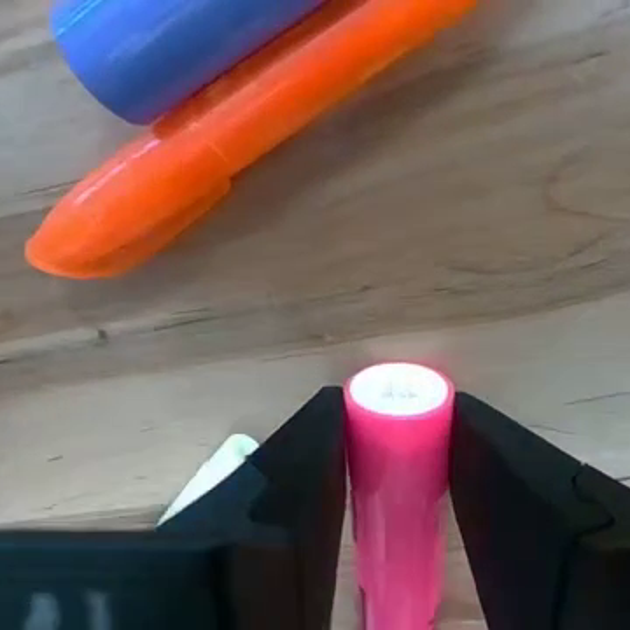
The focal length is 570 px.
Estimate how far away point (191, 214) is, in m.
0.085
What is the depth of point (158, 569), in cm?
3.5
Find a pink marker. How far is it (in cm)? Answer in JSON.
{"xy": [398, 392], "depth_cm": 9.2}
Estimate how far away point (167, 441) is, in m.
0.112
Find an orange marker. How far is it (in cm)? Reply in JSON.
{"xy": [153, 189], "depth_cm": 8.0}
